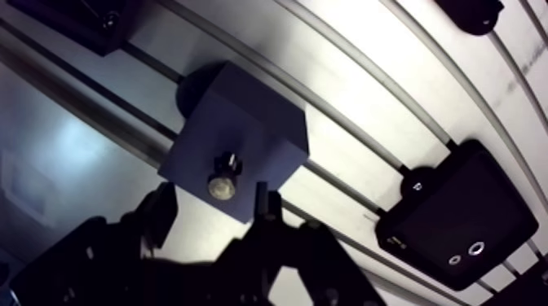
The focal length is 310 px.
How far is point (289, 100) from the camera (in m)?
0.245
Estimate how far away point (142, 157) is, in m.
0.270
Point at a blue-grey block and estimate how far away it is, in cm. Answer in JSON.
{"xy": [246, 122], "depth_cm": 18.3}
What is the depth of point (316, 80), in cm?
23.7
